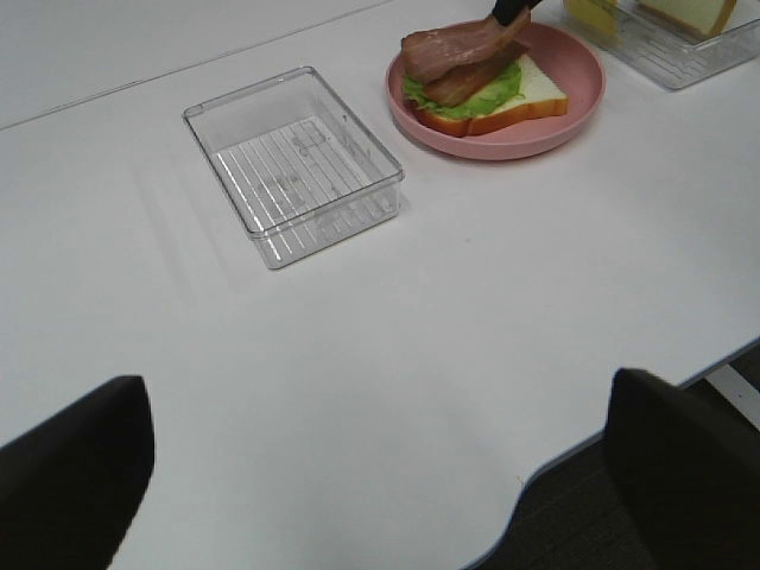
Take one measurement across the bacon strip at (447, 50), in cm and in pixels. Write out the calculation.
Physical span ≈ 10.5 cm
Endpoints: (403, 61), (514, 36)
Span in pixels = √((514 - 403)² + (61 - 36)²) = 114 px
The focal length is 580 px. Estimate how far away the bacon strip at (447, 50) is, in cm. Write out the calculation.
Distance from the camera = focal length × physical span / span in pixels = 580 × 10.5 / 114 = 53.4 cm
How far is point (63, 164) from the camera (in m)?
0.58
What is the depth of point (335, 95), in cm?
53.9
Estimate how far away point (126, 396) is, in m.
0.11
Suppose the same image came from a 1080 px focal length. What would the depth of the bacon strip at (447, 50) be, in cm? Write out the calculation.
Distance from the camera = focal length × physical span / span in pixels = 1080 × 10.5 / 114 = 99.5 cm
